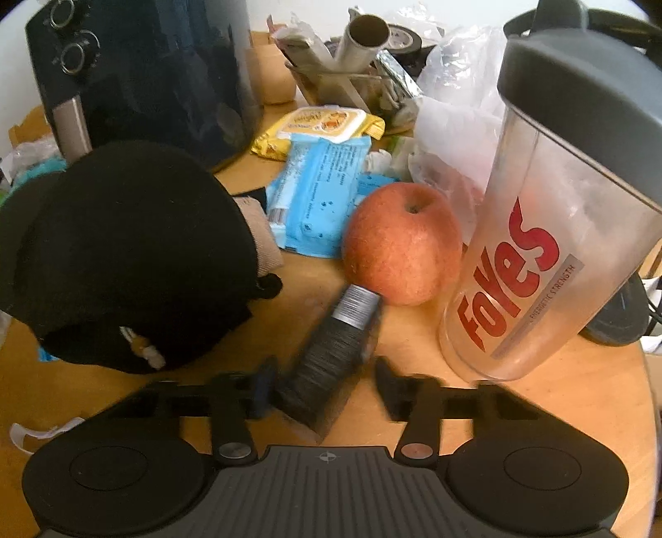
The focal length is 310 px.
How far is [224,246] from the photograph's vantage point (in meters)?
0.15

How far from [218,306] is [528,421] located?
0.479 ft

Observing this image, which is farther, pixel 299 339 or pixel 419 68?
pixel 419 68

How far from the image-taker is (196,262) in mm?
141

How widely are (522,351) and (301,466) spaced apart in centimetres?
11.6

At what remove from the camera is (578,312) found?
90 millimetres

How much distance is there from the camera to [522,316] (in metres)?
0.10

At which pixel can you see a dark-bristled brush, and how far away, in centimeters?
[331, 356], 12.1 centimeters

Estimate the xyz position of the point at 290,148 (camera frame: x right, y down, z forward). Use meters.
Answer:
(-0.033, -0.125, 0.258)

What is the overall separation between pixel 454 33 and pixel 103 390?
0.40m

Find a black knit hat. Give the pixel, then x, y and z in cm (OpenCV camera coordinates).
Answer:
[124, 248], at (-9.1, -1.7, 11.8)

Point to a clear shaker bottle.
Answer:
(538,248)

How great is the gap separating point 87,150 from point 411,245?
262 millimetres

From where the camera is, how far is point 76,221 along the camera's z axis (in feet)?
0.33

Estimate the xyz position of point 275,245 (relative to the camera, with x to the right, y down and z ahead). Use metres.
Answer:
(-0.030, -0.025, 0.181)

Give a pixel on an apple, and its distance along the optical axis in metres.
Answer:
[401, 244], 0.160 metres

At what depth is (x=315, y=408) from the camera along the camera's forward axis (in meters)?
0.11

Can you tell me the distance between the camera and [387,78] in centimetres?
23.8

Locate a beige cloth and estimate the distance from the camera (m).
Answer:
(261,240), 0.181 m

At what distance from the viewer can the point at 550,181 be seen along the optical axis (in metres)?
0.07

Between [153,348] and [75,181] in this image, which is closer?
[75,181]

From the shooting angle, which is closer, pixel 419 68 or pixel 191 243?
pixel 191 243
